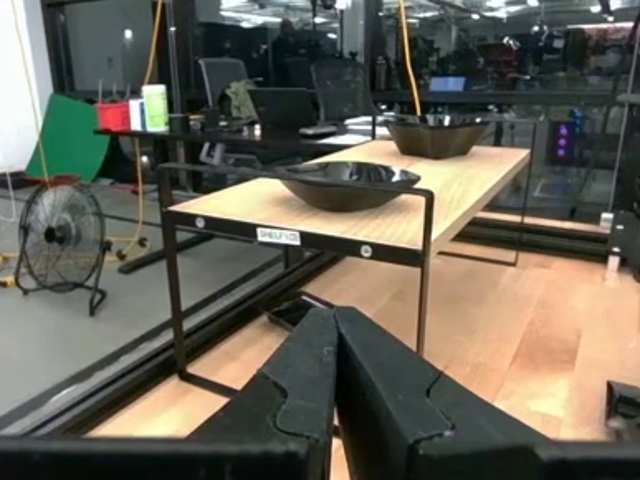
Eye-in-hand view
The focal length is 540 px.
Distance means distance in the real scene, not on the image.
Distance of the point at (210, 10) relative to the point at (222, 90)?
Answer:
about 1.08 metres
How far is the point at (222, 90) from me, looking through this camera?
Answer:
about 3.17 metres
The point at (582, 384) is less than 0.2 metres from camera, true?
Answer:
no
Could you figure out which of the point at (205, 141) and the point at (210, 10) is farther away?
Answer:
the point at (210, 10)
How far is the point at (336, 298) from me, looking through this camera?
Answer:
about 0.60 metres
